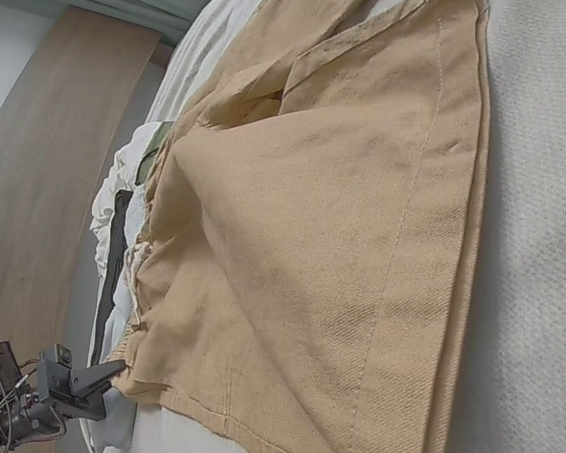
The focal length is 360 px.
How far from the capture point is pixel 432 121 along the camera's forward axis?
12.2cm

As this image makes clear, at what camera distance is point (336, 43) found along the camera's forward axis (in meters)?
0.201

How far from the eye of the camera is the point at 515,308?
0.079 m

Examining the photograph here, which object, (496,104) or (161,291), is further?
(161,291)

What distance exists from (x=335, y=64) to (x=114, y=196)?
0.663 metres

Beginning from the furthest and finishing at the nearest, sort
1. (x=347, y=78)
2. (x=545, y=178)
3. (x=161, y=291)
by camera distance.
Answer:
1. (x=161, y=291)
2. (x=347, y=78)
3. (x=545, y=178)

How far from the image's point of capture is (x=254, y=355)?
0.600 feet

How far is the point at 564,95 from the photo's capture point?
8.8cm

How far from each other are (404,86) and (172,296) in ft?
0.759

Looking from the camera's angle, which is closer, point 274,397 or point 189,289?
point 274,397

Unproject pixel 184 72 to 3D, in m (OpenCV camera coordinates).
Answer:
(-0.239, -0.358, 0.891)

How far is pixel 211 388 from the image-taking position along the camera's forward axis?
21.9 centimetres

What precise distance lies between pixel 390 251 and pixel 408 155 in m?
0.037

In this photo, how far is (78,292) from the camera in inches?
40.00

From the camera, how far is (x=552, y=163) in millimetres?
84

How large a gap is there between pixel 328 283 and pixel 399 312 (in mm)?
26

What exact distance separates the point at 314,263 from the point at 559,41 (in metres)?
0.109

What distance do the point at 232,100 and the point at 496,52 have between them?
0.632 ft

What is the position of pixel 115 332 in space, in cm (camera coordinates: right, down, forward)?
(-24.2, 13.3, 50.9)

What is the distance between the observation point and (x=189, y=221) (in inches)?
11.43

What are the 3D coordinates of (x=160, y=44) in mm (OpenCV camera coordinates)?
(-500, -712, 1466)

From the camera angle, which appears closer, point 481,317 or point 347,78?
point 481,317

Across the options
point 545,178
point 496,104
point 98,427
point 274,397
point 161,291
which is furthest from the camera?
point 98,427
